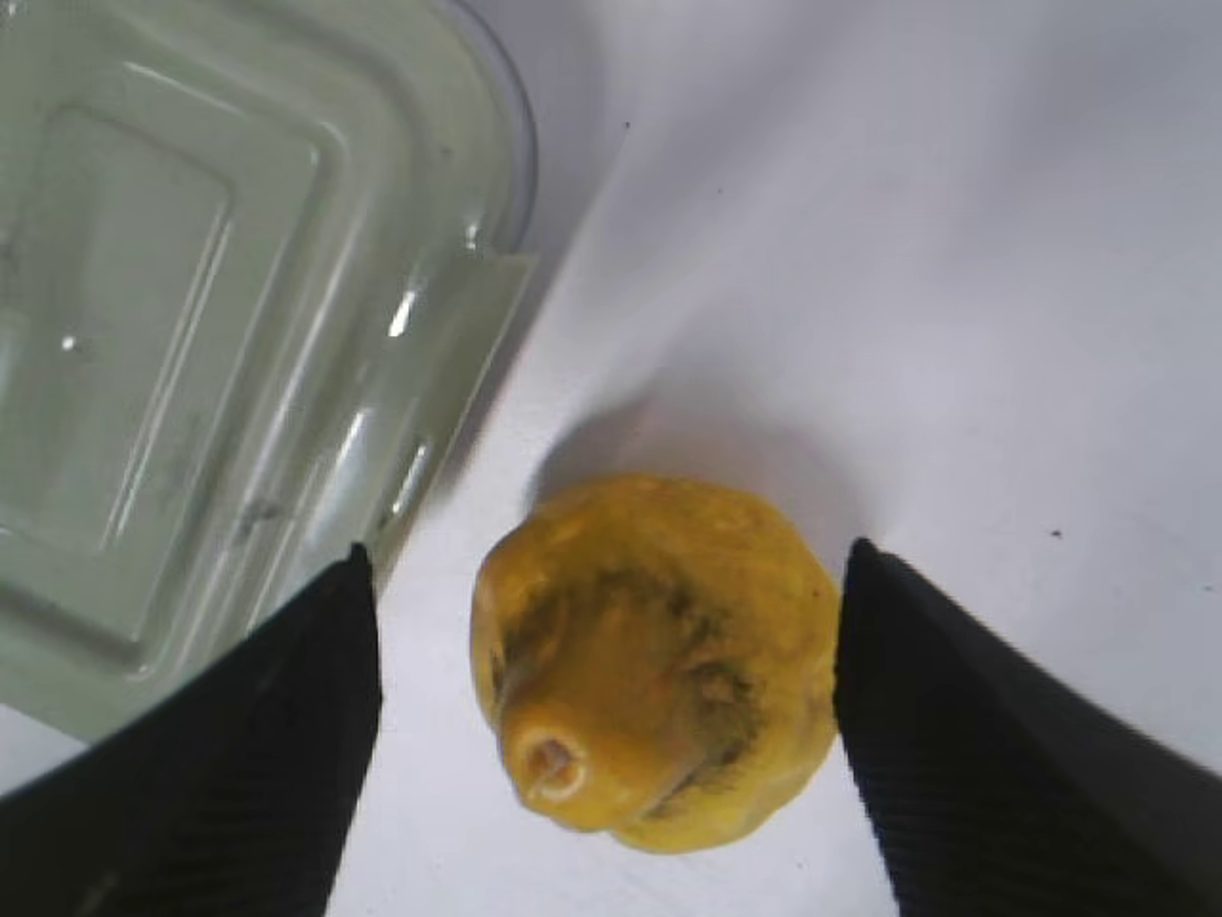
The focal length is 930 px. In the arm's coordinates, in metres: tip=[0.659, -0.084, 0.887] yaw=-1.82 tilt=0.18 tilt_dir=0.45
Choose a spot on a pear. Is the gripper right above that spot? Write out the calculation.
Pear: at (659, 661)
Going straight down, the gripper lands at: (646, 416)
Error right in the picture ~ 0.006 m
Error up in the picture ~ -0.026 m
Picture right, in the arm's axes = (cos(yaw), sin(yaw)) = (cos(-1.82), sin(-1.82)) = (-0.247, -0.969)
Picture up, in the arm's axes = (-sin(yaw), cos(yaw)) = (0.969, -0.247)
Move = error right * picture right + error up * picture up = 0.006 * (-0.247, -0.969) + (-0.026) * (0.969, -0.247) = (-0.027, 0.001) m
Target = tip + move = (0.659, -0.084) + (-0.027, 0.001) = (0.632, -0.083) m
Distance to move = sqrt((-0.027)**2 + 0.001**2) = 0.027 m
Lined up (within 0.02 m)? 0.027 >= 0.02, so no
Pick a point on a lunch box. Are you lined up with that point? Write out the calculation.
Lunch box: at (212, 325)
Going straight down, the gripper lands at: (646, 416)
Error right in the picture ~ -0.098 m
Error up in the picture ~ 0.019 m
Picture right, in the arm's axes = (cos(yaw), sin(yaw)) = (cos(-1.82), sin(-1.82)) = (-0.247, -0.969)
Picture up, in the arm's axes = (-sin(yaw), cos(yaw)) = (0.969, -0.247)
Move = error right * picture right + error up * picture up = -0.098 * (-0.247, -0.969) + 0.019 * (0.969, -0.247) = (0.043, 0.090) m
Target = tip + move = (0.659, -0.084) + (0.043, 0.090) = (0.702, 0.006) m
Distance to move = sqrt(0.043**2 + 0.090**2) = 0.100 m
Lined up (within 0.02 m)? 0.100 >= 0.02, so no
